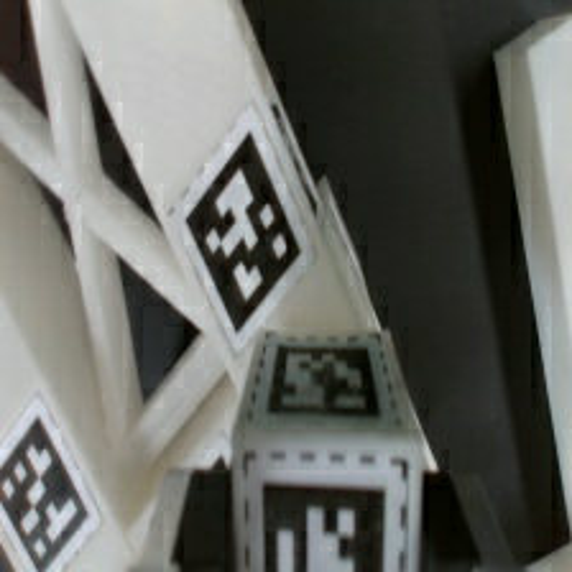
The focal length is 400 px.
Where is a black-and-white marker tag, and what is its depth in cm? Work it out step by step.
Pixel: (238, 223)
Edges: (191, 254), (292, 206)
Span in pixels = √((292 - 191)² + (254 - 206)²) = 112 px
True span ≈ 2.7 cm
Depth = focal length × true span / span in pixels = 400 × 2.7 / 112 = 9.6 cm
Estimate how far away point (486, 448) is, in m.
0.208
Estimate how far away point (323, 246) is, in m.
0.099
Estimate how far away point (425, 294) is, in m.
0.197
